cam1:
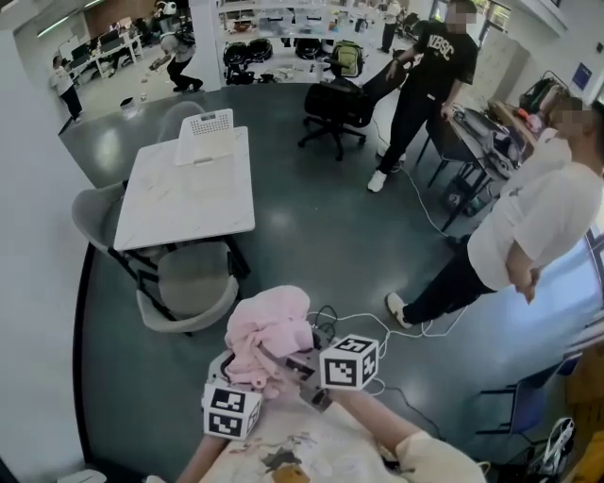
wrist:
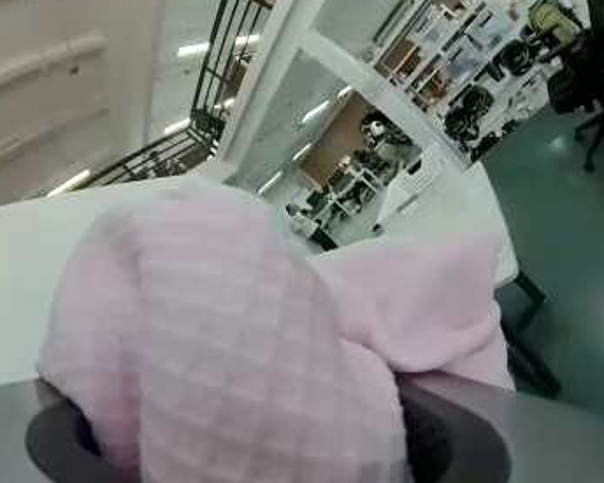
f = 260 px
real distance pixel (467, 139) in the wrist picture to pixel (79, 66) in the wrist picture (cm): 656
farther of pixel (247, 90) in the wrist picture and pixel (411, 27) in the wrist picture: pixel (247, 90) in the wrist picture
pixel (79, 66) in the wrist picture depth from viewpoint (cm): 345
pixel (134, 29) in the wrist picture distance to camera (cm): 322
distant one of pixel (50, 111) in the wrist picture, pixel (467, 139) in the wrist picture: pixel (50, 111) in the wrist picture
